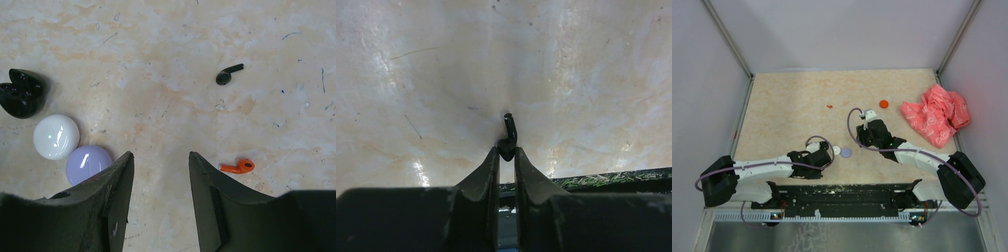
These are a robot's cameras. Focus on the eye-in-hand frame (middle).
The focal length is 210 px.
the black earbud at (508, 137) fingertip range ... 0.01 meters
